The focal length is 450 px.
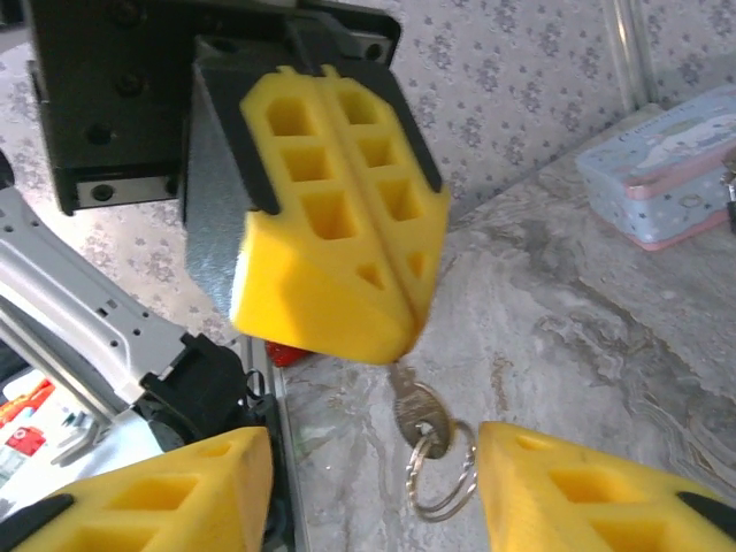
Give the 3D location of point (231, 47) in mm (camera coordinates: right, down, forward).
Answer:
(-31, -51, 100)

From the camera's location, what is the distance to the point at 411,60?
0.658 meters

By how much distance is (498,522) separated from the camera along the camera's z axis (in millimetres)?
81

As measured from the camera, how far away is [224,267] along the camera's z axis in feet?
0.320

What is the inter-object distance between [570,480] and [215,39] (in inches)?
4.40

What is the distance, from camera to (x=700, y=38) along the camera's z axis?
2.082ft

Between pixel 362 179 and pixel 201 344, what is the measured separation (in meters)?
0.339

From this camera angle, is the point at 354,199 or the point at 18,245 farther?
the point at 18,245

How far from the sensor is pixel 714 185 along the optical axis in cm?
40.5

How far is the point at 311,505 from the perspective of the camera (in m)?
0.382

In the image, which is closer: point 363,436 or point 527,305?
point 363,436

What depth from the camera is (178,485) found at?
0.072 metres

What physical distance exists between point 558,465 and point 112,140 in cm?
12.1

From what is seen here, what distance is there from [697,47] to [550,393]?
24.01 inches

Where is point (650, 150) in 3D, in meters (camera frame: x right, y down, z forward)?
(0.282, -0.127, 0.446)

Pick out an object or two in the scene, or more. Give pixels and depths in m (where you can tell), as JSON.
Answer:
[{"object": "marbled tabletop", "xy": [598, 334], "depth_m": 0.386}, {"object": "wire ring", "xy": [443, 483]}]

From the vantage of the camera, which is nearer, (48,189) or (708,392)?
(708,392)

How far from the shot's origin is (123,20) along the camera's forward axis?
0.092 meters
